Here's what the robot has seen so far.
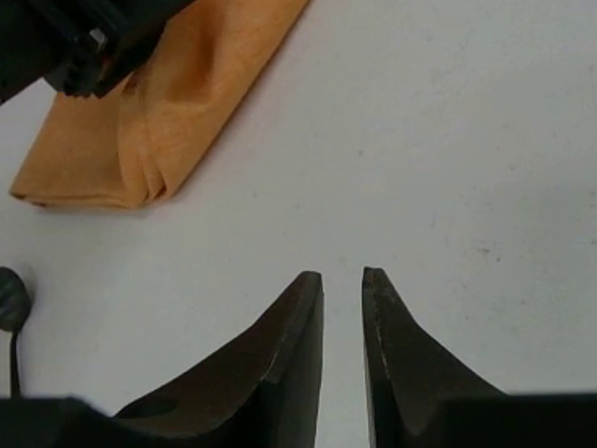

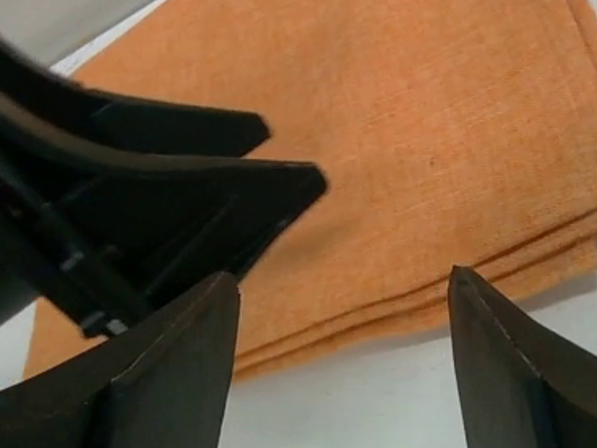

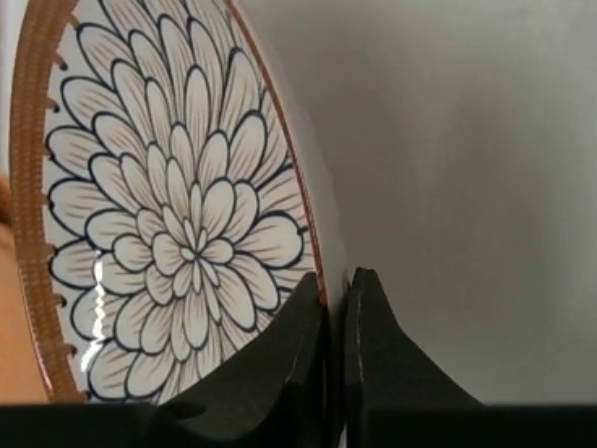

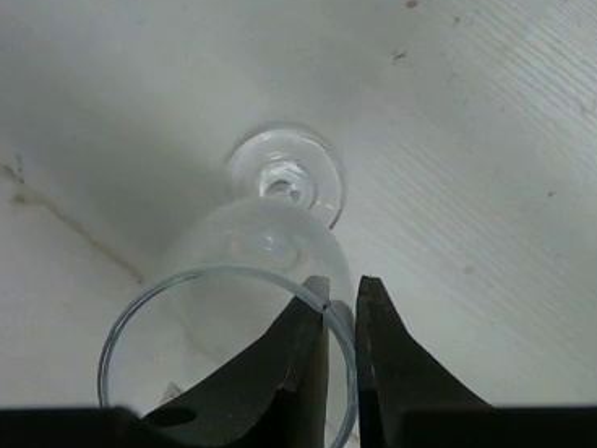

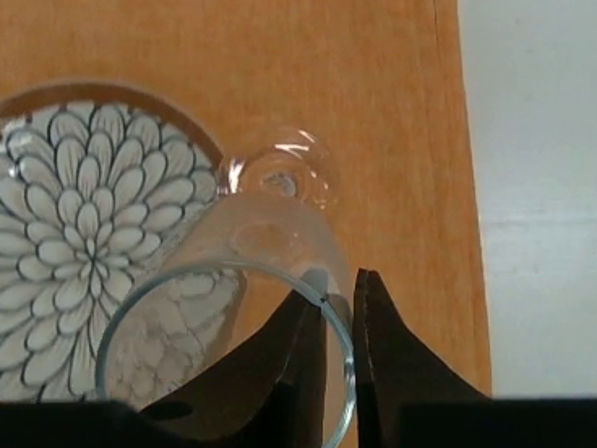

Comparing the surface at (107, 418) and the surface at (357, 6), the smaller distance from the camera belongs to the surface at (107, 418).
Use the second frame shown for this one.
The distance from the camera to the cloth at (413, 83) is 37.2 centimetres.
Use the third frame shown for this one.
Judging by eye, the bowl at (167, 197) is 22.6 centimetres from the camera.
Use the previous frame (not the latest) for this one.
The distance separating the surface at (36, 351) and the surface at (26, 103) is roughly 13.8 centimetres.
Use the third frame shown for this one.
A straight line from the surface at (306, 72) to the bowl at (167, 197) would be 7.1 centimetres long.
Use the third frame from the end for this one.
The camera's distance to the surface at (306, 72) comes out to 24.4 centimetres.
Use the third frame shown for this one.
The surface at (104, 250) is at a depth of 25.5 centimetres.
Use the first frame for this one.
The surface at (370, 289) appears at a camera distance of 12.9 centimetres.
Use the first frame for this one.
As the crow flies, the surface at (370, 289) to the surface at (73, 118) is 49.9 centimetres.
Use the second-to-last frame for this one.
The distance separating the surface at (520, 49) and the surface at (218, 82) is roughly 15.7 centimetres.
